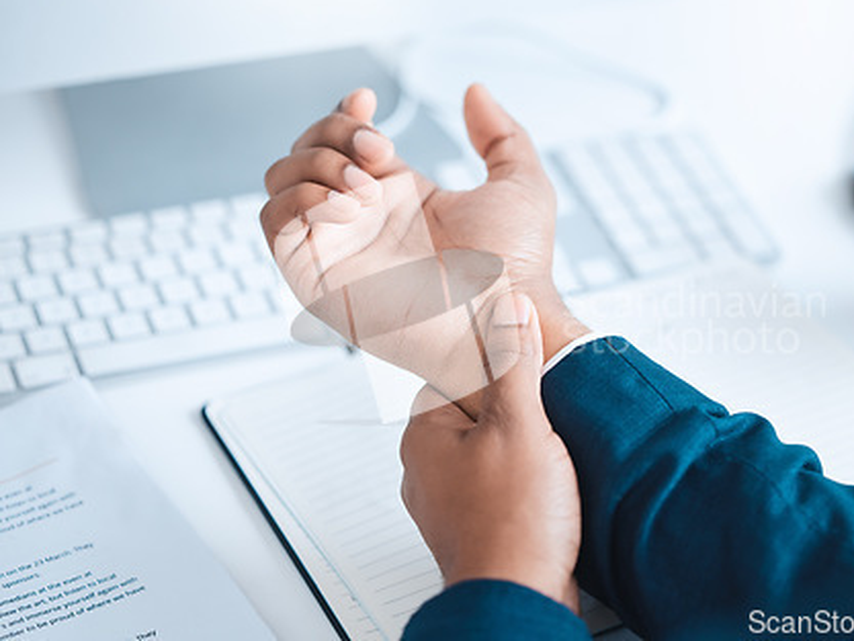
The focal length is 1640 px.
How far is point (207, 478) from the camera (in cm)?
73.2
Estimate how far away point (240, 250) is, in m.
0.812
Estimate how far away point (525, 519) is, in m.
0.647
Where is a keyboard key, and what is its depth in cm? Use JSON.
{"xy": [183, 347], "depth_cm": 77.6}
